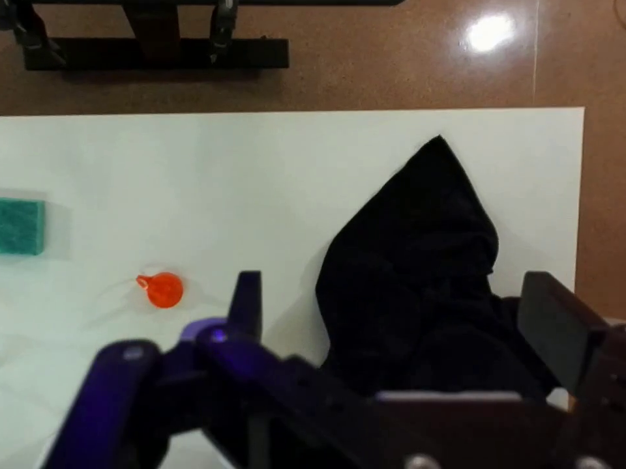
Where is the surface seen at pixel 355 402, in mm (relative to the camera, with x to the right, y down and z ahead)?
(8, 30, 86)

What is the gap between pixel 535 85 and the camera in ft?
5.017

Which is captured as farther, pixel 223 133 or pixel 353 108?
pixel 353 108

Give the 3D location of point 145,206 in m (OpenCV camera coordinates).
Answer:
(-0.196, -0.033, 0.556)

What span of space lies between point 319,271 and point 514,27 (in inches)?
49.25

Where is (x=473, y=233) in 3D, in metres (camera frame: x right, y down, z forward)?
(0.214, -0.001, 0.644)

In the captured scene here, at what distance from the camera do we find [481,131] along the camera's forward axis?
2.181 feet

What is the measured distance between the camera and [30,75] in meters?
1.204

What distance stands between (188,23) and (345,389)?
1.386 meters

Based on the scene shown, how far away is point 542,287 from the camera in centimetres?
14.7

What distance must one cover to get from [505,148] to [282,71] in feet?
2.718

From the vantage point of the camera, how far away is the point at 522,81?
1.517m

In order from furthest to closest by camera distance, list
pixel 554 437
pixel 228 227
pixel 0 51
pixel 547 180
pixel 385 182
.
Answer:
pixel 0 51 → pixel 547 180 → pixel 385 182 → pixel 228 227 → pixel 554 437

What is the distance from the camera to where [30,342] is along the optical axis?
541 millimetres

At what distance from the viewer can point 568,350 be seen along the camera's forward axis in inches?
5.24

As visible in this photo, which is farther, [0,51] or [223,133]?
[0,51]

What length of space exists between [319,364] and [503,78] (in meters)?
1.225

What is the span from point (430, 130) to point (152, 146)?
0.357 meters

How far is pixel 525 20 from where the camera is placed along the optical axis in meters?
1.489

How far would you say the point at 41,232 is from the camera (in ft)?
1.719

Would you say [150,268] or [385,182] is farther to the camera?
[385,182]

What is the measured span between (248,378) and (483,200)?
0.645 m

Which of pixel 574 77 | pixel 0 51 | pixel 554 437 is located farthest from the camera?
pixel 574 77
